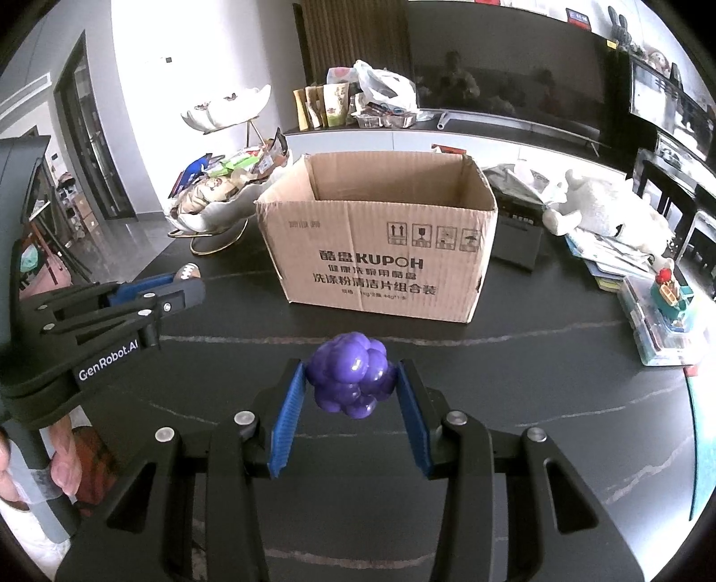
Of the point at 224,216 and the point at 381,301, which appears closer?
the point at 381,301

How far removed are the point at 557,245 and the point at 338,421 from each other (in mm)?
453

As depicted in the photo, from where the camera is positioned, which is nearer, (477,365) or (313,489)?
(313,489)

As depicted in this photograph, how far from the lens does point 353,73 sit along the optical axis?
1.29 metres

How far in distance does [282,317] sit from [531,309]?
1.070ft

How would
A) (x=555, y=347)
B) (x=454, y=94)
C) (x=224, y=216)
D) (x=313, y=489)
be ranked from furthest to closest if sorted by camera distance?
(x=454, y=94) > (x=224, y=216) > (x=555, y=347) > (x=313, y=489)

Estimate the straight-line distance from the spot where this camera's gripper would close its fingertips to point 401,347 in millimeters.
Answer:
176

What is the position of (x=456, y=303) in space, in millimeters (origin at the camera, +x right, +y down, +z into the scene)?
(114, 12, 281)

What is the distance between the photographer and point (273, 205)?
0.25 m

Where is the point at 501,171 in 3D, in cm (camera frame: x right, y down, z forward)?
(25.6, -20.5, 38.5)

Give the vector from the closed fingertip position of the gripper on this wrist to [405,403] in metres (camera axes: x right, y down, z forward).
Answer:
(0.018, 0.003, -0.038)

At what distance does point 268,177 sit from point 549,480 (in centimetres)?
47.2

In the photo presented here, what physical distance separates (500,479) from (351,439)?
148 millimetres

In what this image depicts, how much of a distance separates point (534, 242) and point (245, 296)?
0.45 meters

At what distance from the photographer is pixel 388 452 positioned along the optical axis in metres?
0.21

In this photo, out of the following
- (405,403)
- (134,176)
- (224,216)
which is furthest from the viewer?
(134,176)

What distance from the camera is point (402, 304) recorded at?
1.003 ft

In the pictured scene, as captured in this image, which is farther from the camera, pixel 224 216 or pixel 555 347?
pixel 224 216

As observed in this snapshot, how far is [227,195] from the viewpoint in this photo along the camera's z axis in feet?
1.38

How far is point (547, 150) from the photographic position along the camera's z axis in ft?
3.06

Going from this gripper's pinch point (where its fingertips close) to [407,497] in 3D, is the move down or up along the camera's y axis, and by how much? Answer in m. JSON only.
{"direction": "down", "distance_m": 0.137}

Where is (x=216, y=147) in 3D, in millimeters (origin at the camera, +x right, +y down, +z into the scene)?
(-1252, -1346, 2090)

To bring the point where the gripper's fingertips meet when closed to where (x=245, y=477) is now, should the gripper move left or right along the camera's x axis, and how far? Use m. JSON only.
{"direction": "left", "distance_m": 0.026}

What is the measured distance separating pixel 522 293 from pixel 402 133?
1183 millimetres

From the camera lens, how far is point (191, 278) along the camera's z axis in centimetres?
15.9

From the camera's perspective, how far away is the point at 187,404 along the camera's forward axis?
0.27 metres

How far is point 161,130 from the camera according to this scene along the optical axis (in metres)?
1.49
